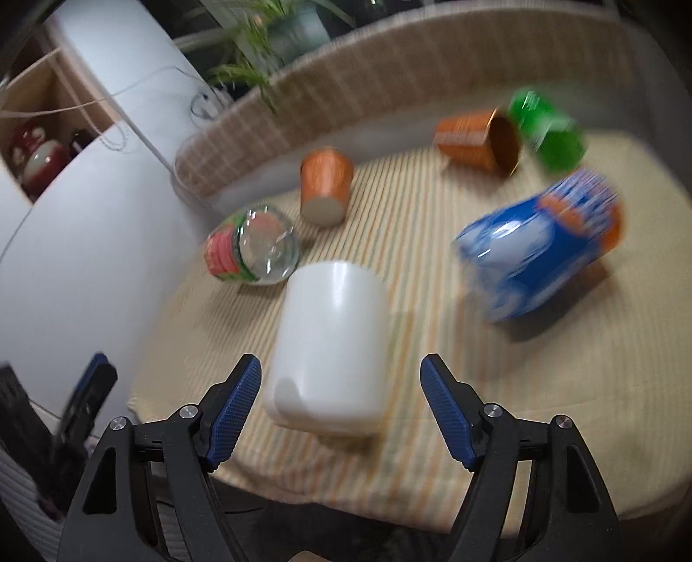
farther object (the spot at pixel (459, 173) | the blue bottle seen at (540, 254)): the spot at pixel (459, 173)
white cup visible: yep
